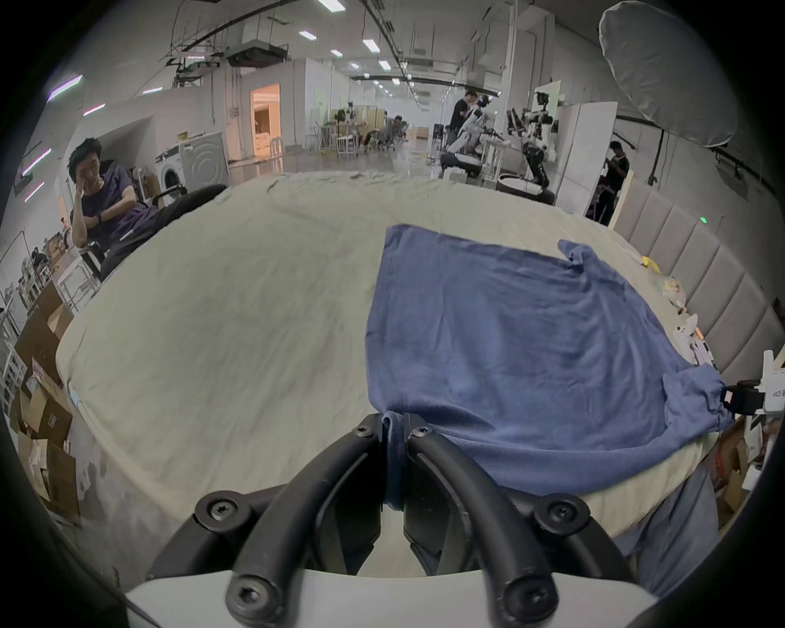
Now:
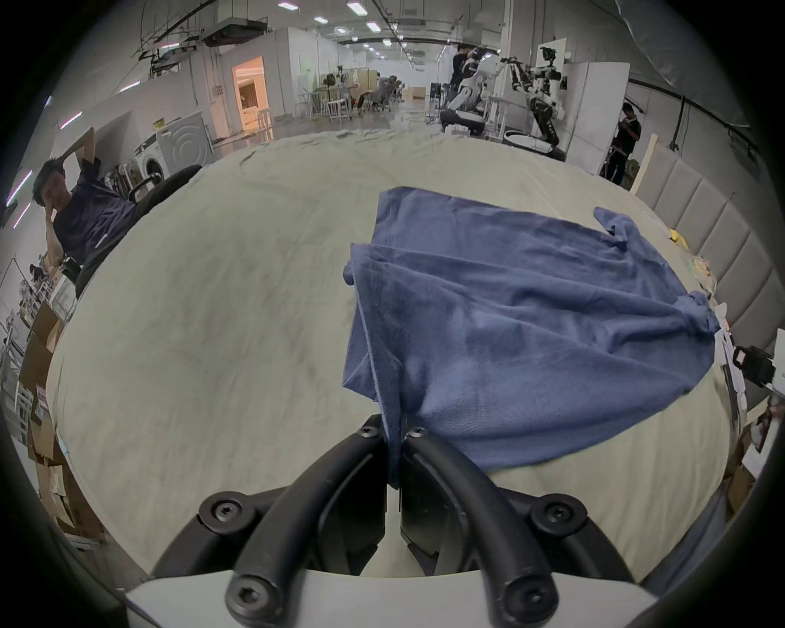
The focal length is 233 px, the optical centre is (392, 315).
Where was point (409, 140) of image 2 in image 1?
[410, 185]
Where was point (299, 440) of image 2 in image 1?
[331, 366]
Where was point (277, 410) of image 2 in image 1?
[316, 350]
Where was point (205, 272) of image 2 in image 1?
[254, 269]
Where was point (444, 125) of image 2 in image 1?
[443, 168]
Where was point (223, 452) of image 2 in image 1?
[271, 377]
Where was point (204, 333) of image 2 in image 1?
[257, 306]
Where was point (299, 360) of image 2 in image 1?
[332, 322]
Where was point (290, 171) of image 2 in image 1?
[314, 204]
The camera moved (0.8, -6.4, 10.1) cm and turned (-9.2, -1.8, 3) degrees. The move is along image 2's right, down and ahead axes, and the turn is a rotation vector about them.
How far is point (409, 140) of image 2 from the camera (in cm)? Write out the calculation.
In image 1: (410, 185)
Lens distortion: too large to triangulate
Depth by eye ≈ 55.3 cm
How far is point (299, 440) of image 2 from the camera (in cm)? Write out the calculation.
In image 1: (331, 366)
Lens distortion: too large to triangulate
Depth by eye ≈ 13.0 cm
